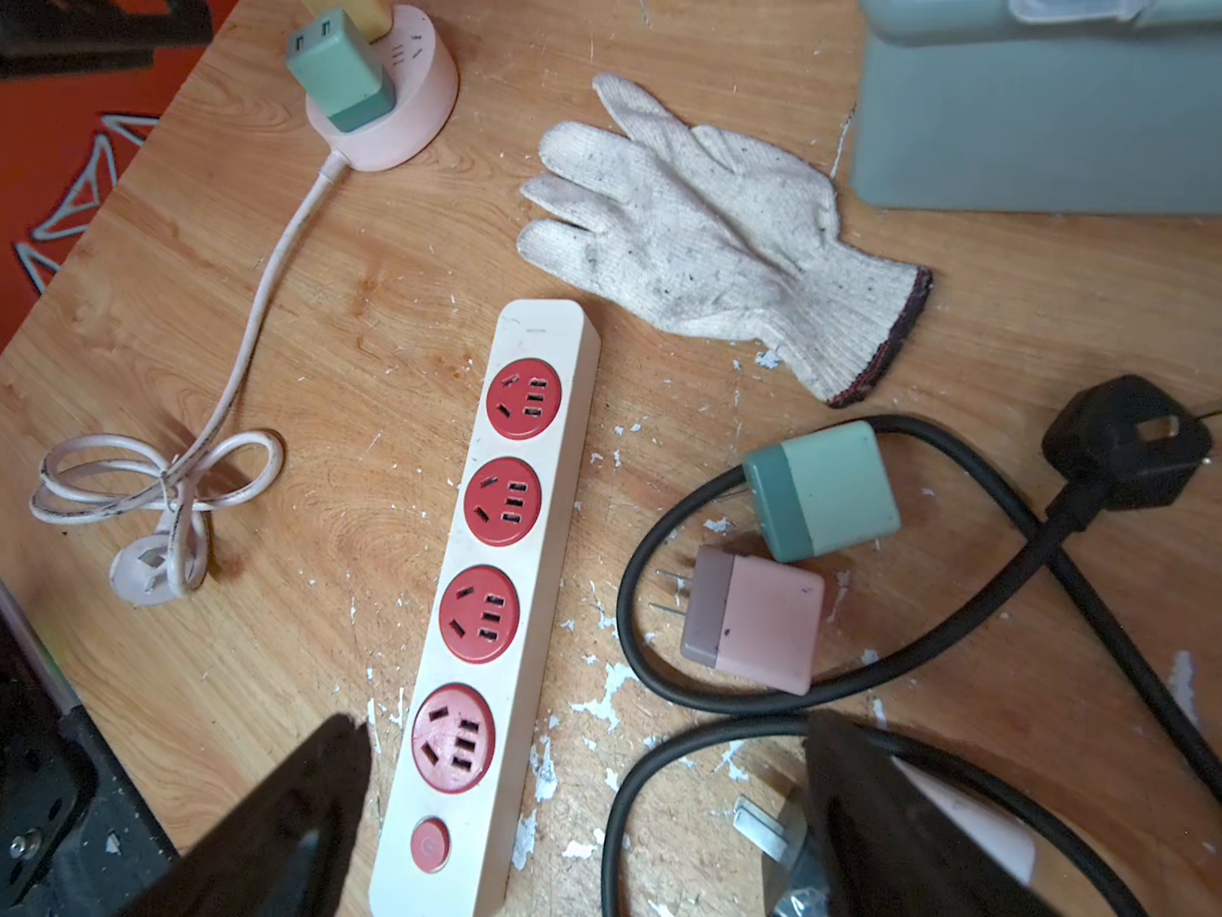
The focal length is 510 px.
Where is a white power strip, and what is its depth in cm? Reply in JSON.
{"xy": [447, 838], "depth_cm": 19.6}
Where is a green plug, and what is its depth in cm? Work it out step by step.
Pixel: (334, 65)
Edge pixels: (308, 94), (373, 50)
Span in pixels = √((373 - 308)² + (94 - 50)²) = 78 px
Physical span ≈ 4.4 cm
Distance = focal length · physical span / span in pixels = 510 · 4.4 / 78 = 28.8 cm
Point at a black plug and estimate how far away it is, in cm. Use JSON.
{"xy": [1124, 444], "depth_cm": 17.2}
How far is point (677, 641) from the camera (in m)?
0.218
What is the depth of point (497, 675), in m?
0.208
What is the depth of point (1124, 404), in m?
0.174
